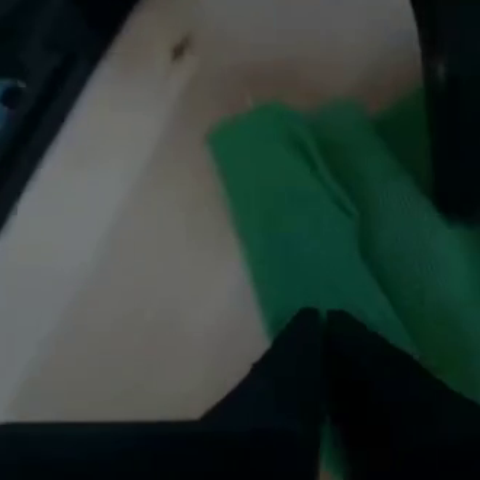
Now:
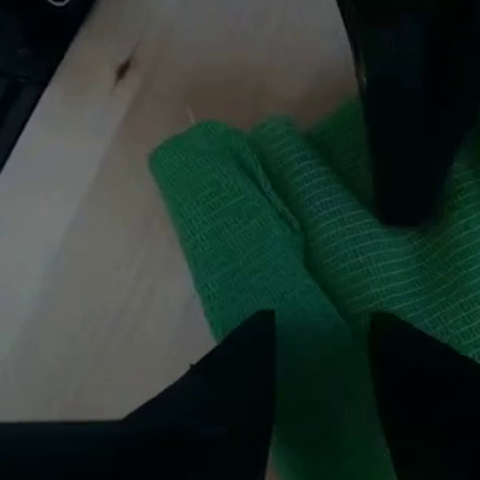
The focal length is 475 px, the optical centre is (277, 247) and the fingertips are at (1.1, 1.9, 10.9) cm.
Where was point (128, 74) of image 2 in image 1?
[185, 54]
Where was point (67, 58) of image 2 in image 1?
[121, 36]
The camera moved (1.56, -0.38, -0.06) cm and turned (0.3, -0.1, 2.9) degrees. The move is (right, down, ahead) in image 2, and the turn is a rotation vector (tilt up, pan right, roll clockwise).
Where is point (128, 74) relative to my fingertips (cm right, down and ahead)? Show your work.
Match in image 1: (185, 54)
Lens distortion: small
With the camera's turn undone = (185, 54) rotated by (-0.3, 0.1, -2.9) degrees = (176, 62)
Disparity in x = 176 - 128 = 48 px
Pixels from centre = 176 - 277 = -101 px
Depth = (focal length · move right - pixels from centre · move ahead) / disparity = (475 · 1.56 - (-101) · (-0.06)) / 48 = (741 - 6.06) / 48 = 734.94 / 48 = 15.3 cm
Right of the camera = (x - centre x) · depth / focal length = (128 - 277) · 15.3 / 475 = -4.8 cm
Down from the camera = (y - centre y) · depth / focal length = (74 - 247) · 15.3 / 475 = -5.6 cm
Offset = (right, down, depth) - fingertips = (-4.8, -5.6, 15.3) - (1.1, 1.9, 10.9) = (-5.9, -7.5, 4.4) cm
Would closing now pinch that exact spot? no
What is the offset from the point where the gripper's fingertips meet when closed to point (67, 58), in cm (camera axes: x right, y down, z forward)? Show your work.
Match in image 1: (121, 36)
Lens distortion: small
With the camera's turn undone = (121, 36) rotated by (-0.3, 0.1, -2.9) degrees = (112, 47)
Disparity in x = 112 - 67 = 45 px
Pixels from centre = 112 - 277 = -165 px
Depth = (focal length · move right - pixels from centre · move ahead) / disparity = (475 · 1.56 - (-165) · (-0.06)) / 45 = (741 - 9.9) / 45 = 731.1 / 45 = 16.2 cm
Right of the camera = (x - centre x) · depth / focal length = (67 - 277) · 16.2 / 475 = -7.2 cm
Down from the camera = (y - centre y) · depth / focal length = (58 - 247) · 16.2 / 475 = -6.4 cm
Offset = (right, down, depth) - fingertips = (-7.2, -6.4, 16.2) - (1.1, 1.9, 10.9) = (-8.3, -8.3, 5.3) cm
Would closing now pinch that exact spot? no
